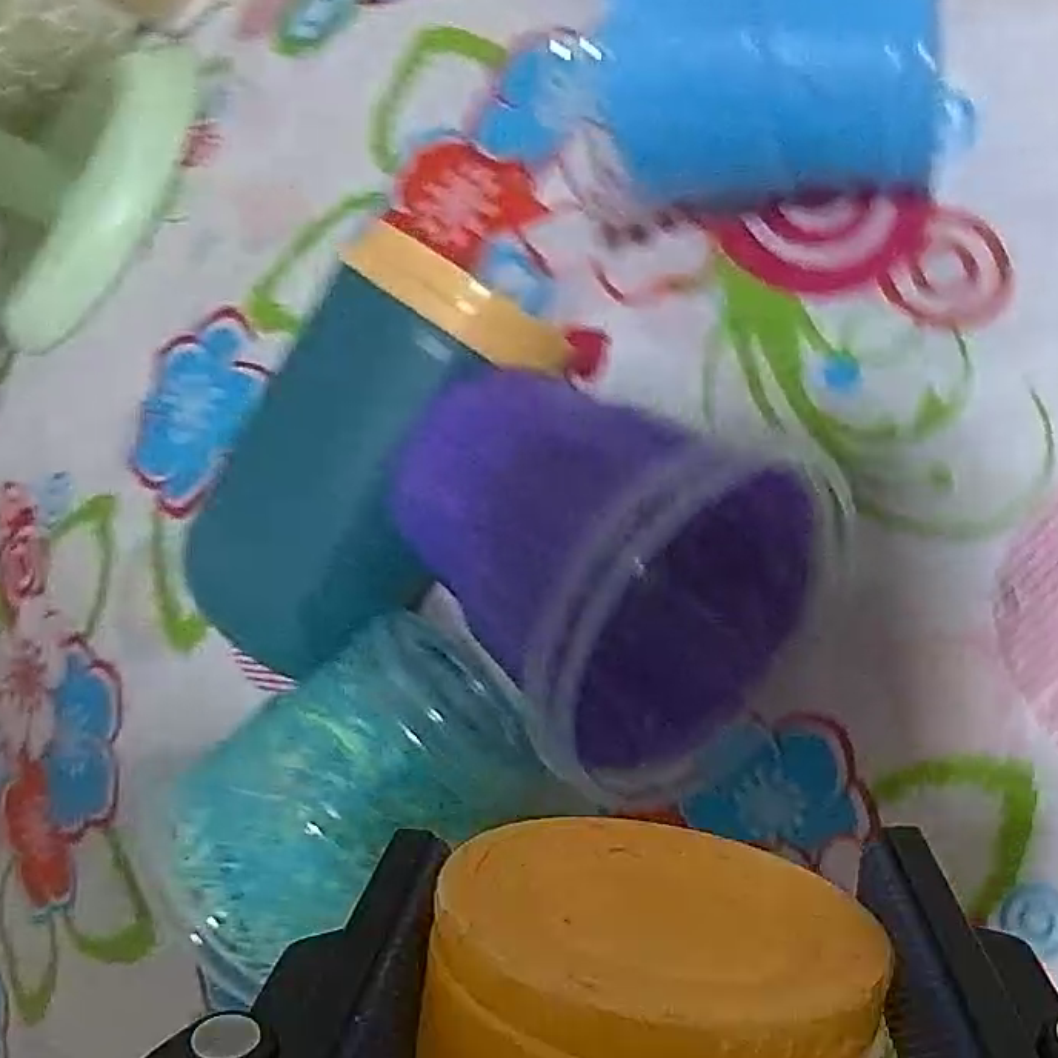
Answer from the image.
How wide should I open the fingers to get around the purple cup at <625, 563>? 59 mm.
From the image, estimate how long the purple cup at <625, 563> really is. 89 mm.
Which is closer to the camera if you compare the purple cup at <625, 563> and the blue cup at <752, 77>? The purple cup.
